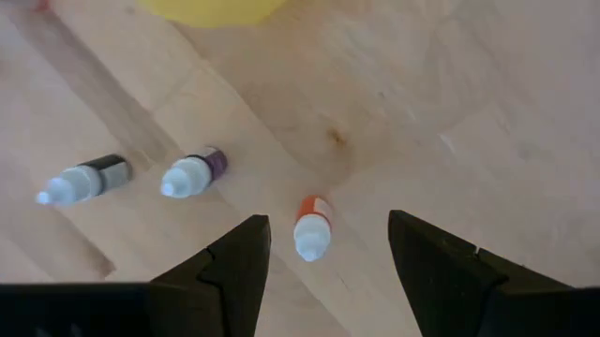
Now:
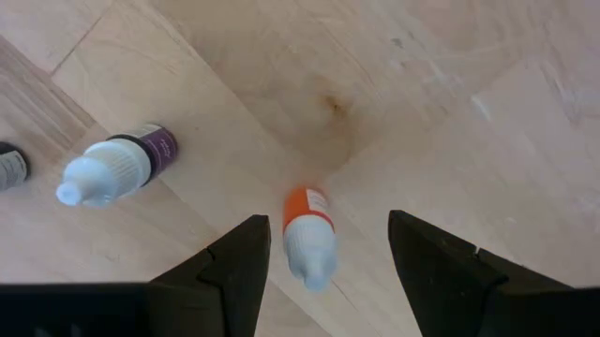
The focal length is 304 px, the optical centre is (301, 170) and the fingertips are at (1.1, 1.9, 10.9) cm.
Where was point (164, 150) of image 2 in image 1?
[219, 165]
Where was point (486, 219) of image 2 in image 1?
[457, 230]
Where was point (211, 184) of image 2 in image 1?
[248, 191]
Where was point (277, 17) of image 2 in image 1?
[298, 78]
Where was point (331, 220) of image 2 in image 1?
[329, 221]
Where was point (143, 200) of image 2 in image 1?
[202, 200]
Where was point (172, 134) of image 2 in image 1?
[224, 155]
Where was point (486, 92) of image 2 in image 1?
[451, 132]
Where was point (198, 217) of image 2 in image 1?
[238, 215]
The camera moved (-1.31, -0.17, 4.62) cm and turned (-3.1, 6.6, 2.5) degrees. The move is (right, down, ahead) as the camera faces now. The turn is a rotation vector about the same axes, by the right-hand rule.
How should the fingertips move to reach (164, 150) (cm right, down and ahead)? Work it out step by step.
Same point in image 1: (219, 165)
Lens distortion: small
Without the rotation = (219, 165) rotated by (3.1, -6.6, -2.5) degrees = (179, 153)
Disparity in x = 179 - 164 = 15 px
Pixels from centre = 179 - 301 = -122 px
Depth = (focal length * move right - pixels from centre * move ahead) / disparity = (304 * (-1.31) - (-122) * 4.62) / 15 = (-398.24 - (-563.64)) / 15 = 165.4 / 15 = 11.0 cm
Right of the camera = (x - centre x) * depth / focal length = (164 - 301) * 11.0 / 304 = -5.0 cm
Down from the camera = (y - centre y) * depth / focal length = (150 - 170) * 11.0 / 304 = -0.7 cm
From the fingertips = (right, down, depth) - fingertips = (-5.0, -0.7, 11.0) - (1.1, 1.9, 10.9) = (-6.1, -2.6, 0.1) cm
If I closed now, would that point be between the fingertips? no
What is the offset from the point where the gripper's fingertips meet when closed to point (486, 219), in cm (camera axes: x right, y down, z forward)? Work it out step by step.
Same point in image 1: (457, 230)
Lens distortion: small
Without the rotation = (457, 230) rotated by (3.1, -6.6, -2.5) degrees = (416, 205)
Disparity in x = 416 - 486 = -70 px
Pixels from centre = 416 - 301 = 115 px
Depth = (focal length * move right - pixels from centre * move ahead) / disparity = (304 * (-1.31) - 115 * 4.62) / (-70) = (-398.24 - 531.3) / (-70) = -929.54 / (-70) = 13.3 cm
Right of the camera = (x - centre x) * depth / focal length = (486 - 301) * 13.3 / 304 = 8.1 cm
Down from the camera = (y - centre y) * depth / focal length = (219 - 170) * 13.3 / 304 = 2.1 cm
From the fingertips = (right, down, depth) - fingertips = (8.1, 2.1, 13.3) - (1.1, 1.9, 10.9) = (7.0, 0.2, 2.4) cm
If I closed now, would that point be between the fingertips? no
